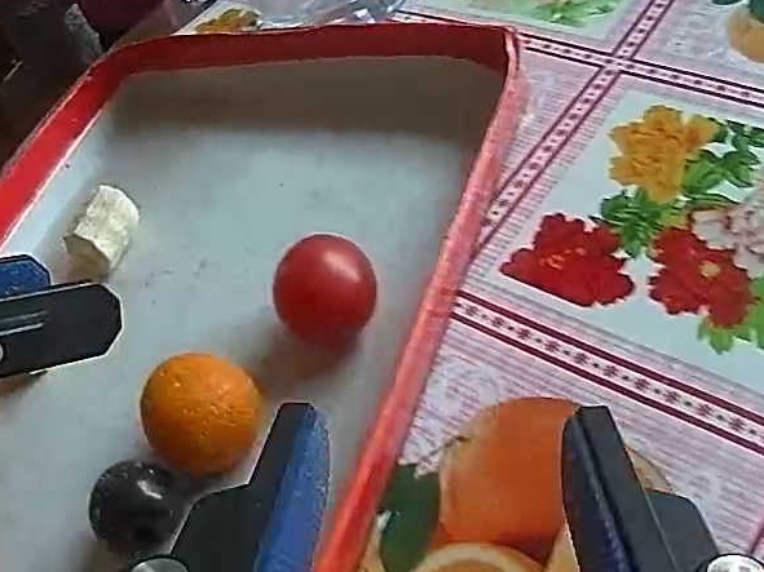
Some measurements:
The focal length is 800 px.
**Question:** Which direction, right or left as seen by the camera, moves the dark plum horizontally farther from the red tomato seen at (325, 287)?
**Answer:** left

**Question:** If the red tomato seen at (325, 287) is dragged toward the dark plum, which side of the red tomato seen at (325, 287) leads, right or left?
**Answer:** left

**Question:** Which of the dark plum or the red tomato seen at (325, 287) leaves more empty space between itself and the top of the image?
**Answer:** the dark plum

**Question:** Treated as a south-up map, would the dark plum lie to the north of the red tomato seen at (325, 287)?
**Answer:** yes

